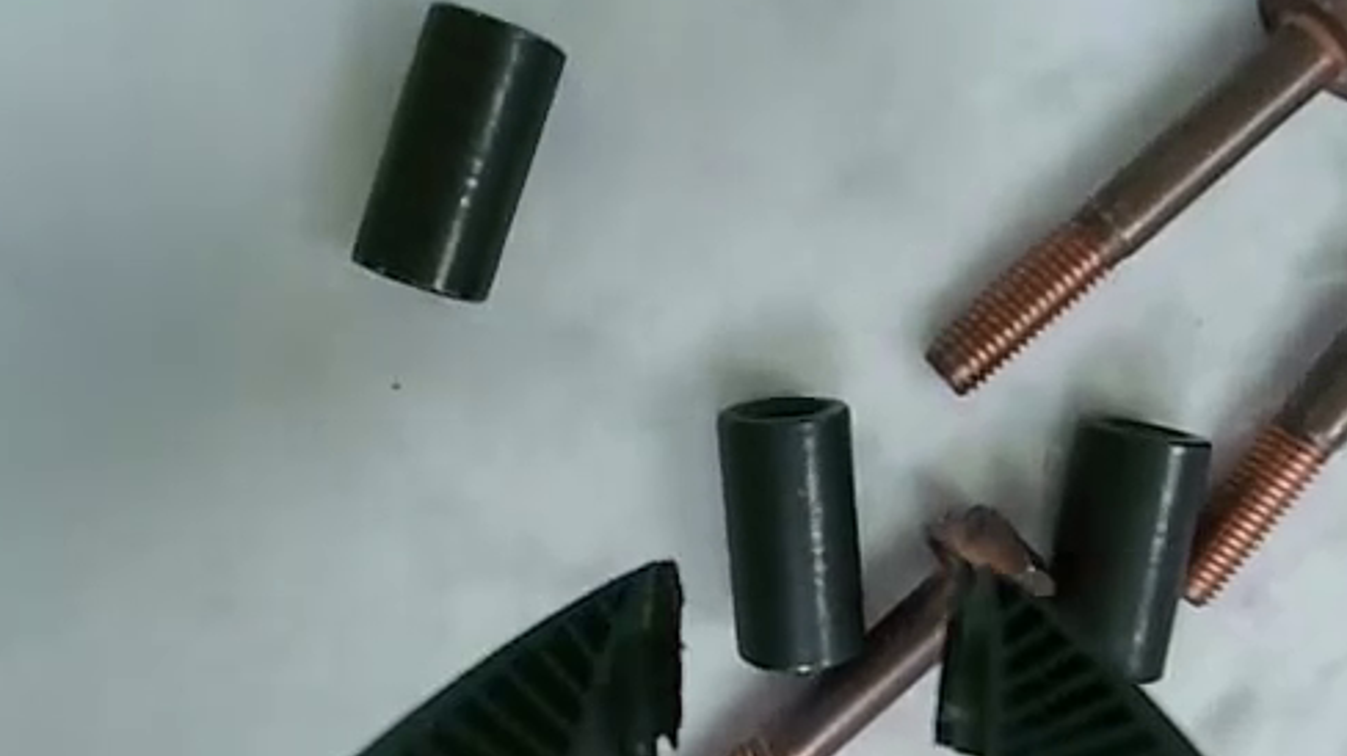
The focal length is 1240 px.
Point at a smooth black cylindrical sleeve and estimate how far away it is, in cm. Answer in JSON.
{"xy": [785, 445], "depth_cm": 16.1}
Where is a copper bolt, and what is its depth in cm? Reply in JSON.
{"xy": [1337, 20], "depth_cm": 15.6}
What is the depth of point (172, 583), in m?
0.17
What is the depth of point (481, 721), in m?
0.11
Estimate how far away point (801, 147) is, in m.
0.17
